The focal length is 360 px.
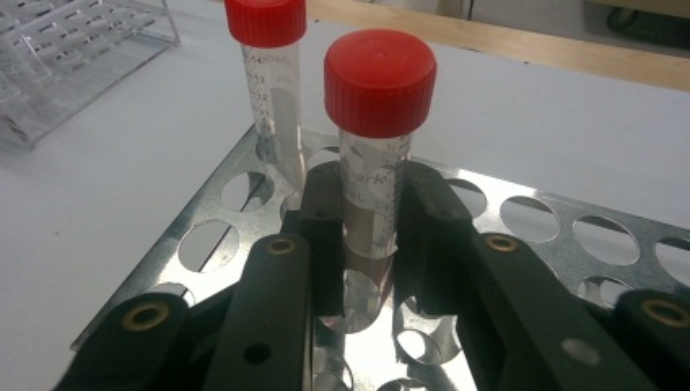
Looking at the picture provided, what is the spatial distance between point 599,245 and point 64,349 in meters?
0.275

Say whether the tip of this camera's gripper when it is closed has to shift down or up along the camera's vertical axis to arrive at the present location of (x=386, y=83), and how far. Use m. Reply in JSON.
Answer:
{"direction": "up", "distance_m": 0.024}

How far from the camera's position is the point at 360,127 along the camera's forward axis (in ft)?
0.199

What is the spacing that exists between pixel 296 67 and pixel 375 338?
0.263 ft

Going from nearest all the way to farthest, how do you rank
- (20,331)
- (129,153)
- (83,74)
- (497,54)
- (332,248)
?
(332,248)
(20,331)
(129,153)
(83,74)
(497,54)

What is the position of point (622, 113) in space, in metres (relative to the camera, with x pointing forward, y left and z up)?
(0.263, -0.209, 0.062)

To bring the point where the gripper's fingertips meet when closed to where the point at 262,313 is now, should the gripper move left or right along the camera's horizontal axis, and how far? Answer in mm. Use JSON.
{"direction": "left", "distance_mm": 22}

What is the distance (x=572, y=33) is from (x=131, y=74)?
2038 millimetres

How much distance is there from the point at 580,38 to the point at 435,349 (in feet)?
6.897

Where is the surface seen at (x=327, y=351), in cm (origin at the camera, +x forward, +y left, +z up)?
(8.9, 0.4, -3.9)

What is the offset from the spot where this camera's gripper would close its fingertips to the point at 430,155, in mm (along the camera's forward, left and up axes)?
(125, -49, 33)

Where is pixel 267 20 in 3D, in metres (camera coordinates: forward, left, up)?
(0.088, 0.019, 0.044)

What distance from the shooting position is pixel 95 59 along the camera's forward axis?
11.08 inches

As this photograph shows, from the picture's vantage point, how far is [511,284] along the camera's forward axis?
6.0 centimetres

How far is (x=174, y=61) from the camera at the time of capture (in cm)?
31.0

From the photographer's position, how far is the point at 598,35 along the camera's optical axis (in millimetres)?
1706

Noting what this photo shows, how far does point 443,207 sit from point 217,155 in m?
0.195

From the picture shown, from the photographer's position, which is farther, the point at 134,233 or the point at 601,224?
the point at 134,233

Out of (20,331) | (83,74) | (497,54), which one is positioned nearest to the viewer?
(20,331)

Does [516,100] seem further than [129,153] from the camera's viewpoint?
Yes

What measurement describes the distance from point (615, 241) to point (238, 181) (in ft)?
0.668

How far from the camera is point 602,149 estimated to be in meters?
0.240

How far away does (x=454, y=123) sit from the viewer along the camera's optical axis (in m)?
0.258

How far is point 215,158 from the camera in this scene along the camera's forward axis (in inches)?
9.32

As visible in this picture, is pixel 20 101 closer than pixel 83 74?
Yes

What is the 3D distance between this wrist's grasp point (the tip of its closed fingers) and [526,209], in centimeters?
13.9

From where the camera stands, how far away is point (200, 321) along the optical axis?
0.066 m
